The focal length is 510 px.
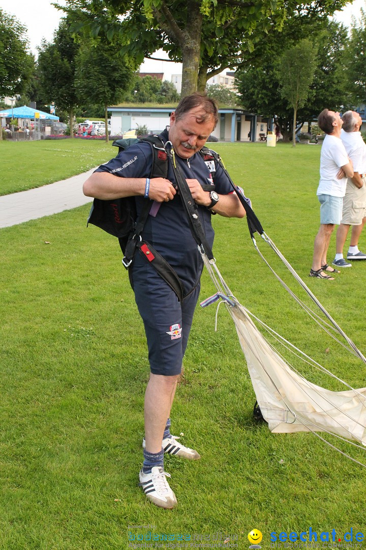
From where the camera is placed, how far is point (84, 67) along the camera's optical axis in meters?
36.6

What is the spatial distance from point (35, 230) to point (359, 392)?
7678 mm

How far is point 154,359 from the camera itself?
275 cm

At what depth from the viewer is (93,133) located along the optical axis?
172 feet

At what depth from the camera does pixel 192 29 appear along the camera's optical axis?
16.4ft

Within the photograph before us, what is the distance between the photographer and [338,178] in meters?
6.85

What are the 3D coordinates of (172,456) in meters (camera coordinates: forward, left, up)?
(3.19, 0.07, -1.13)

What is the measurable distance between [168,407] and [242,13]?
428 cm

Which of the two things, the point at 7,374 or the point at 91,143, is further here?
the point at 91,143

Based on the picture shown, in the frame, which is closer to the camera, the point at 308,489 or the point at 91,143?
the point at 308,489

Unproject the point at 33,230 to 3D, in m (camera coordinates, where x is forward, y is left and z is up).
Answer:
(9.53, 2.78, 0.83)

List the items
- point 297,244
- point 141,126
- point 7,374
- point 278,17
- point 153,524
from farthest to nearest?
point 141,126 > point 297,244 > point 278,17 > point 7,374 > point 153,524

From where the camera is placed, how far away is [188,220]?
8.82ft

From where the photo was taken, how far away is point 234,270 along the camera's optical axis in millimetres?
7262

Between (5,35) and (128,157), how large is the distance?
39.6 m

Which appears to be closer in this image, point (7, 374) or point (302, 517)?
point (302, 517)

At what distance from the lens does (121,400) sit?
12.6ft

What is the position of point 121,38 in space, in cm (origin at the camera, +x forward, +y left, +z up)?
(543, 65, 251)

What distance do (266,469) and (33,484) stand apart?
4.47 feet

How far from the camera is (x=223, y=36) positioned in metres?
6.67

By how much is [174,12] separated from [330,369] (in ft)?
13.2

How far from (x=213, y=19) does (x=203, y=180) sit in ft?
10.2

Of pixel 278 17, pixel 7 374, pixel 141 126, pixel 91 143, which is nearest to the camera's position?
pixel 7 374
